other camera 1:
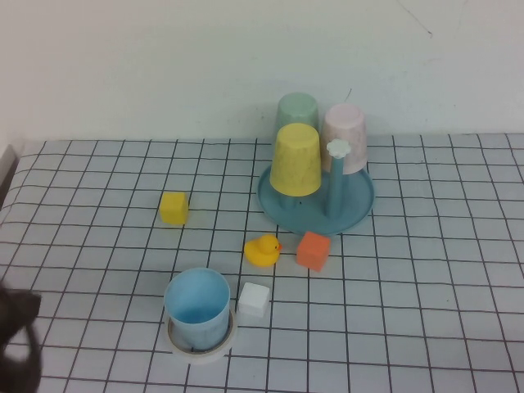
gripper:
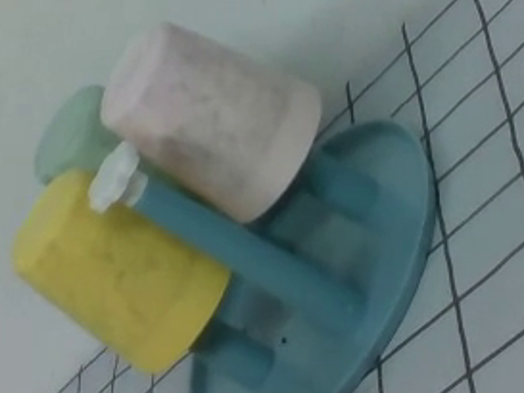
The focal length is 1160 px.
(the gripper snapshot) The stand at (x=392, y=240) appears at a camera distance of 19 in.
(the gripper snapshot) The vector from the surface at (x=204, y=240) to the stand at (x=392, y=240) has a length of 3 in.
